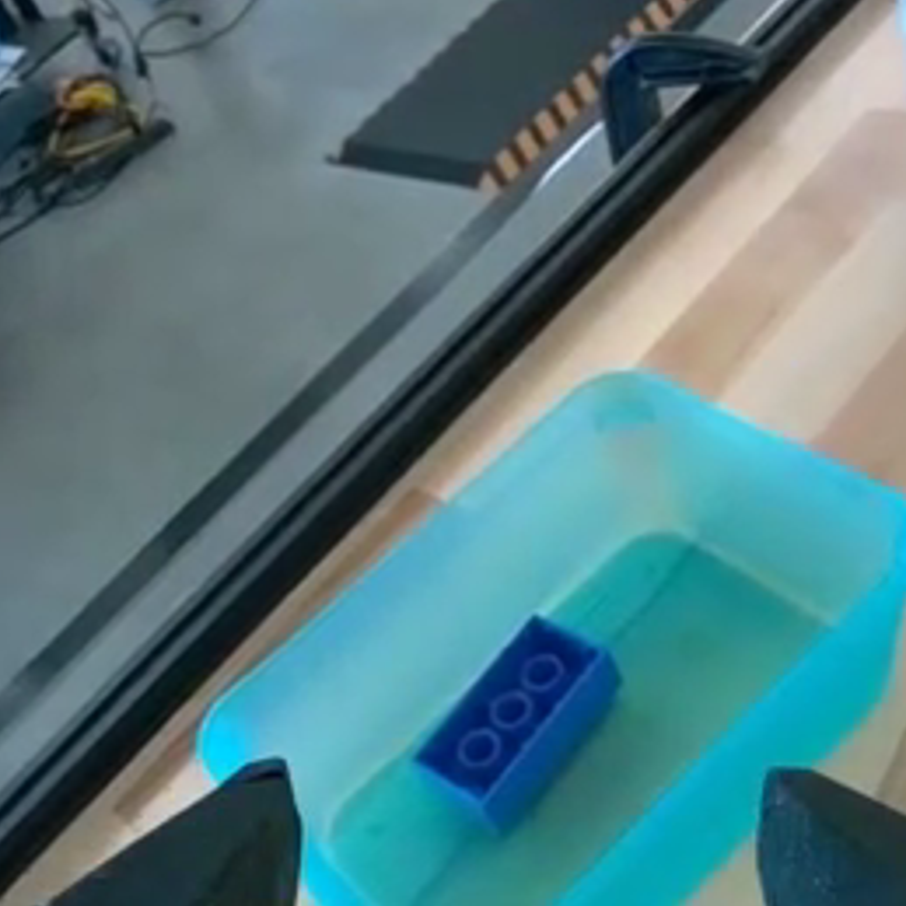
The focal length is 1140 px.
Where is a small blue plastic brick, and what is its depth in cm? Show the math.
Pixel: (508, 739)
Endpoints: (459, 798), (586, 640)
Size in the image = √((586 − 459)² + (798 − 640)²) = 203 px
Physical size ≈ 6.4 cm
Depth = focal length × physical size ÷ size in the image = 1140 × 6.4 ÷ 203 = 35.9 cm
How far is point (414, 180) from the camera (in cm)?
227.4
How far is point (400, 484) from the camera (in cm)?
46.6
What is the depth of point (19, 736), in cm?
172.6
